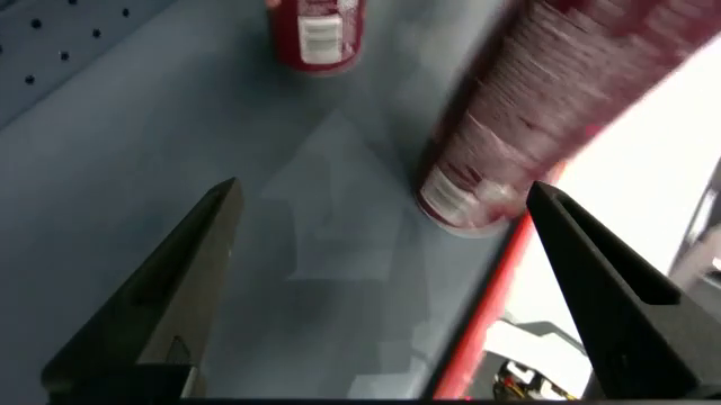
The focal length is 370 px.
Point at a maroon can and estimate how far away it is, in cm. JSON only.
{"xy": [317, 26], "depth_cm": 22.1}
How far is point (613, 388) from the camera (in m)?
0.083
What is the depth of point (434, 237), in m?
0.218
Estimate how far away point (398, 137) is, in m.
0.245
